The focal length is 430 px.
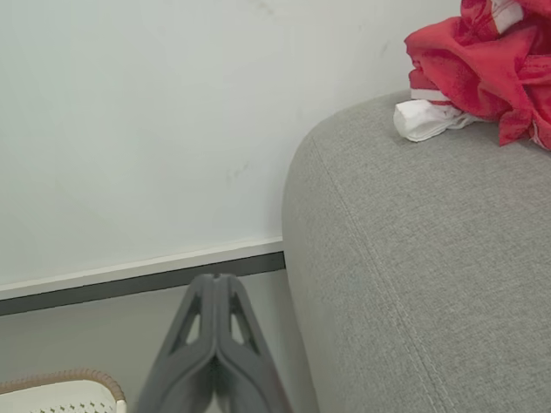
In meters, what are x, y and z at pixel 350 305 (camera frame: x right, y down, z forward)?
(0.051, 0.069, 0.299)

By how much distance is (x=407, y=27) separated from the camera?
606mm

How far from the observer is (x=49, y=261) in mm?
711

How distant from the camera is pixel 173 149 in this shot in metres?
0.641

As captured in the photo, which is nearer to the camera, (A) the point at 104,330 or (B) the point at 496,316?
(B) the point at 496,316

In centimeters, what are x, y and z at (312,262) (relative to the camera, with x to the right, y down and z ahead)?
(3.1, 4.9, 37.5)

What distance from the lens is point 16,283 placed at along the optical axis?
2.378ft

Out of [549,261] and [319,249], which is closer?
[549,261]

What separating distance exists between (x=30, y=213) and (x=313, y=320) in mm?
534

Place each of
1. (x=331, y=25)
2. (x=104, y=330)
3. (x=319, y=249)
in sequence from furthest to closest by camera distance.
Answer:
(x=104, y=330) > (x=331, y=25) > (x=319, y=249)

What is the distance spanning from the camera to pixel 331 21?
0.587 metres

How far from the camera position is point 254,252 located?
2.463 feet

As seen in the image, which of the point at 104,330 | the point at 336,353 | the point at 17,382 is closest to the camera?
the point at 336,353

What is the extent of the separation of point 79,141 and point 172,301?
0.318 m

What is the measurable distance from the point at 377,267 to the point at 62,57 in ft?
1.627

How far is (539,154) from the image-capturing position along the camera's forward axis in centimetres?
31.7

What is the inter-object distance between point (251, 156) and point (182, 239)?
19.1cm

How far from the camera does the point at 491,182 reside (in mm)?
308

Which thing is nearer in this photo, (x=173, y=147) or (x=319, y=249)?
(x=319, y=249)

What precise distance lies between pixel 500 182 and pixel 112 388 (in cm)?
40.7

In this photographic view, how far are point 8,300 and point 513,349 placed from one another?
82.0 cm

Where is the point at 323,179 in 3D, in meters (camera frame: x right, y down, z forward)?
(0.043, -0.025, 0.414)

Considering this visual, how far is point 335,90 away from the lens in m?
0.634
